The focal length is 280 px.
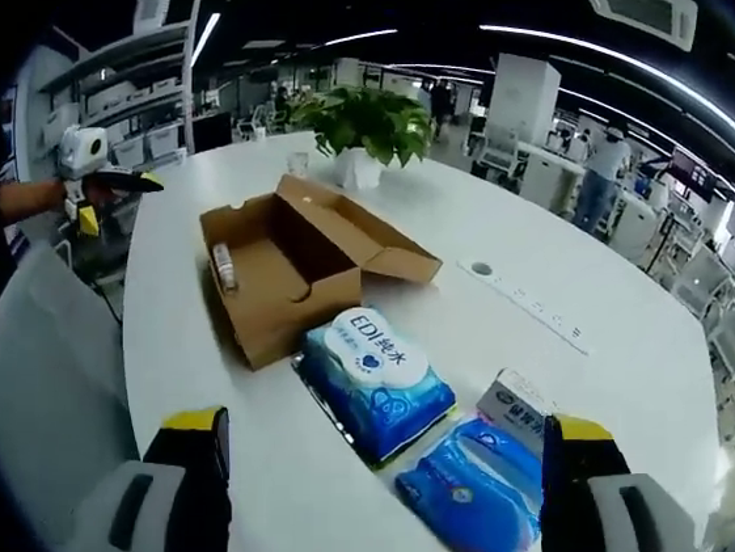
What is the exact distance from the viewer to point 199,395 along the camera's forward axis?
256 millimetres

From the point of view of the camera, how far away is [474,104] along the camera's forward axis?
4.668 m

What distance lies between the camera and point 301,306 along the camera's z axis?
0.931ft

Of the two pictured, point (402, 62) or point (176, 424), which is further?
point (402, 62)

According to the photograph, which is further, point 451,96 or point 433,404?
point 451,96

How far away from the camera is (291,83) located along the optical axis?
16.793ft

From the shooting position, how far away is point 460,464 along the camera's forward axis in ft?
0.556

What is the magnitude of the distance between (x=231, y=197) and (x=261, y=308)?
1.965ft

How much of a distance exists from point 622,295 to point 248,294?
795 mm

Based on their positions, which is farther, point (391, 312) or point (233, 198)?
point (233, 198)

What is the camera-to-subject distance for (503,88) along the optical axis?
12.585 ft

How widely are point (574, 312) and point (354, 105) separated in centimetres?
66.8

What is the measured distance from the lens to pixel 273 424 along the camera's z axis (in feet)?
0.798

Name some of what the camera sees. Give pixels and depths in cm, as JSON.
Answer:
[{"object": "blue tissue pack", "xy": [376, 375], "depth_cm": 22.2}]

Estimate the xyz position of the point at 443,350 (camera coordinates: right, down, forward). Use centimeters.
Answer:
(9.6, 9.5, 33.4)

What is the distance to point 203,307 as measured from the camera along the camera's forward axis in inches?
14.38

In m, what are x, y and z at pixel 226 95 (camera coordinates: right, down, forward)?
(-3.203, -4.007, 4.574)

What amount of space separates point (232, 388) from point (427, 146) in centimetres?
68.0
